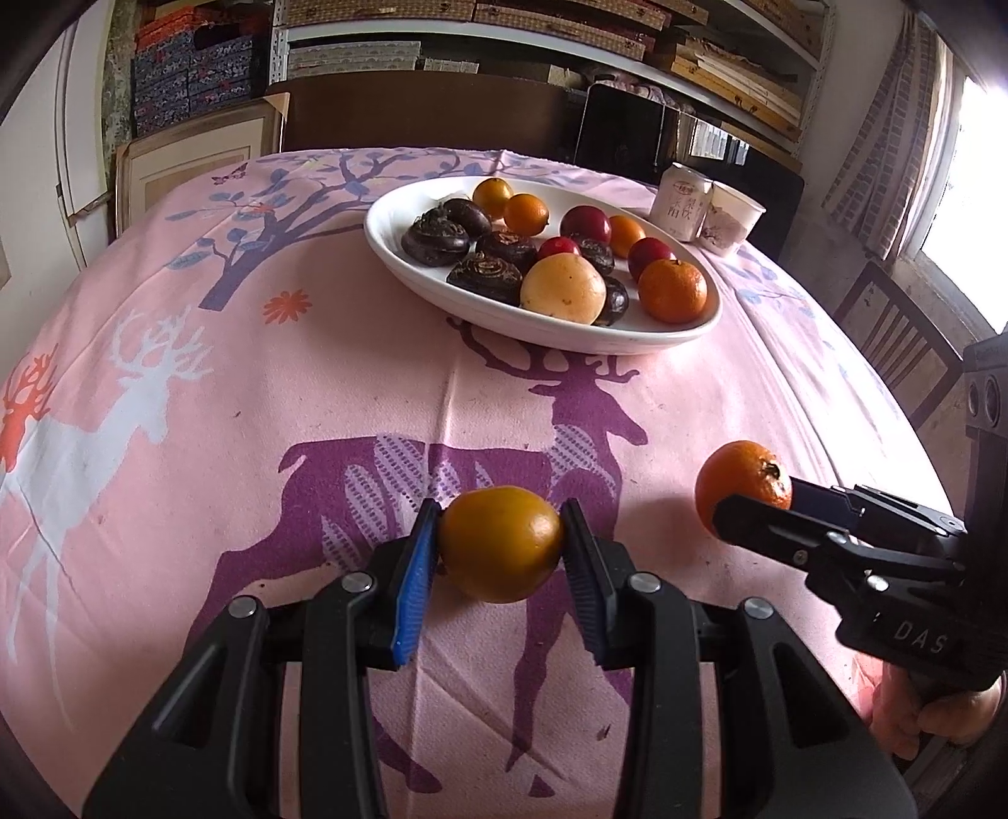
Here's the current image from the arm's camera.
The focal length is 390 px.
Input: In this image, is the round yellow fruit at [498, 535] narrower than 5 centimetres?
Output: Yep.
Input: Pick the nearer of the white plate at [635, 334] and the round yellow fruit at [498, 535].
Output: The round yellow fruit.
Input: What depth would a depth sensor at the camera report for the pale yellow fruit at [561, 285]?
Output: 17.3 centimetres.
